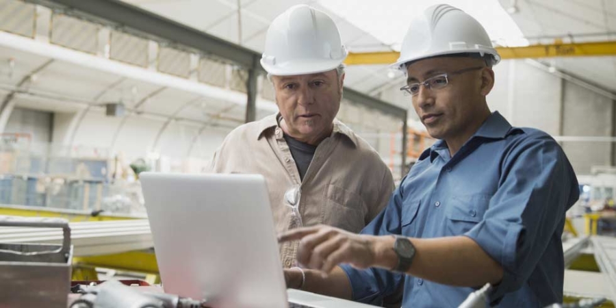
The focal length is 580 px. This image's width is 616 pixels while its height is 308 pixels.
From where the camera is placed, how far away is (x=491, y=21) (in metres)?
11.6

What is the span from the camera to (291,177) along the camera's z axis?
2.09 metres

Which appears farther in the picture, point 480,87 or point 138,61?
point 138,61

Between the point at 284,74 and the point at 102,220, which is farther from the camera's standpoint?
the point at 102,220

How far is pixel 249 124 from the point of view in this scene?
90.0 inches

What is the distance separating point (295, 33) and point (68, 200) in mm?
6211

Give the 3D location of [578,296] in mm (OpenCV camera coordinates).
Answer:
(2069, 1086, 4469)

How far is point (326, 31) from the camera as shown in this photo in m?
2.13

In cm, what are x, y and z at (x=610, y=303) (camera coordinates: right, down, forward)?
(248, 123, 480)

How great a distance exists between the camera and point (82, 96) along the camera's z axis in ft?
42.8

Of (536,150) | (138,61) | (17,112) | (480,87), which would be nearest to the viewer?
(536,150)

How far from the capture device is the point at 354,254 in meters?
1.15

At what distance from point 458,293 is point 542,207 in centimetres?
32

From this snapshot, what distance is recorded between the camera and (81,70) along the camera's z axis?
11.6 m

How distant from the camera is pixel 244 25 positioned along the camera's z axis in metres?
12.0

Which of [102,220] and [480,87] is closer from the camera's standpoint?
[480,87]

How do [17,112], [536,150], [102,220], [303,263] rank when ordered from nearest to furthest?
[303,263] < [536,150] < [102,220] < [17,112]

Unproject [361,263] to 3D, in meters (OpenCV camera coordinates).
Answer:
(0.11, 0.22, 1.17)

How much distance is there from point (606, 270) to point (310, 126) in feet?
10.1

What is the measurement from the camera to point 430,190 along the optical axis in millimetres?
1669

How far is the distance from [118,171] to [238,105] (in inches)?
233

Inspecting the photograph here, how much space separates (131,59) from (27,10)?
1.33 metres

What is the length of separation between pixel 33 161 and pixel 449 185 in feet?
27.0
